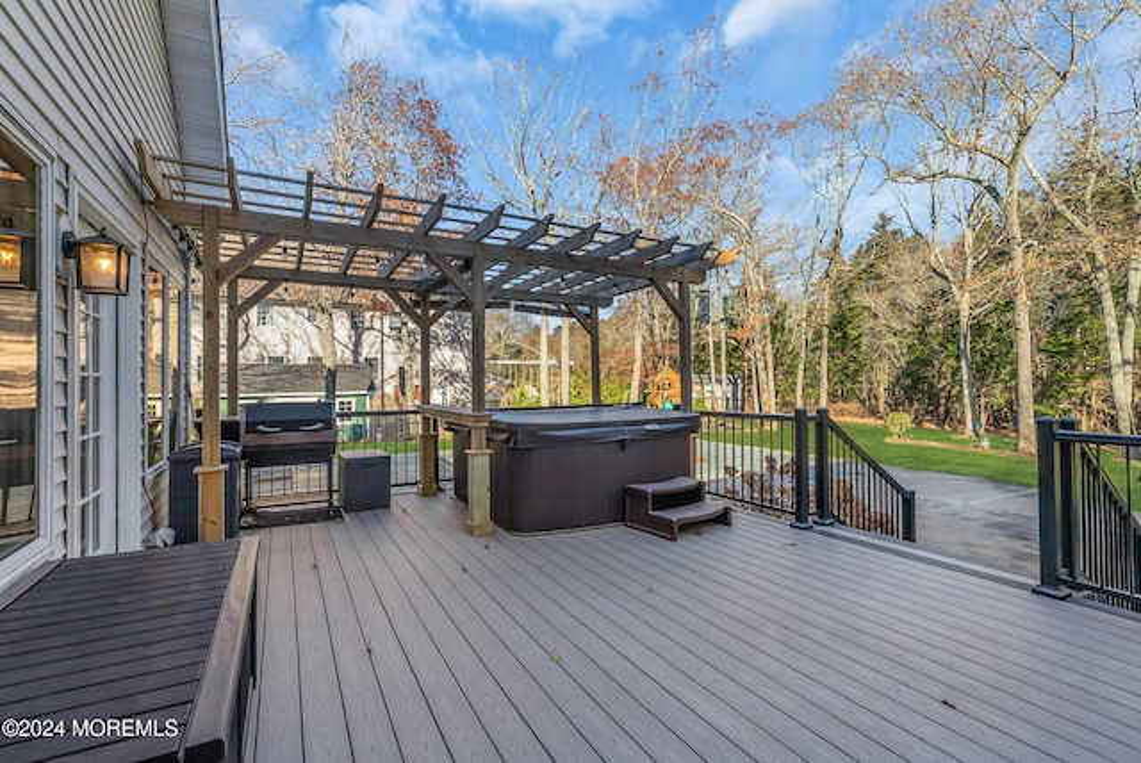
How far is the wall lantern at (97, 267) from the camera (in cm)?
246.7
